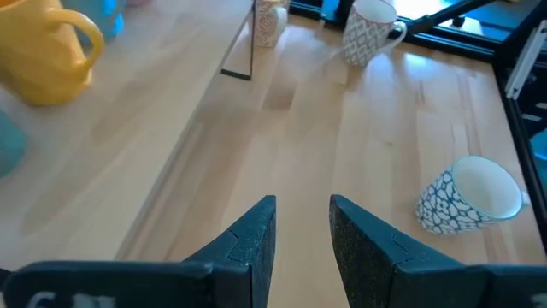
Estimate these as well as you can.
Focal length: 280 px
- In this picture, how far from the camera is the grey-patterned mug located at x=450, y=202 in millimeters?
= 335
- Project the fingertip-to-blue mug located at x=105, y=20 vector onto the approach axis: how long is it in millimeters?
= 233
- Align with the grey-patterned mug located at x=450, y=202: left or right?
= right
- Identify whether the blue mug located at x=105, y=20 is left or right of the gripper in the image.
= left
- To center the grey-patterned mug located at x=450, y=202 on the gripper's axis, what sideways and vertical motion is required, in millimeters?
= right by 203, then down by 111
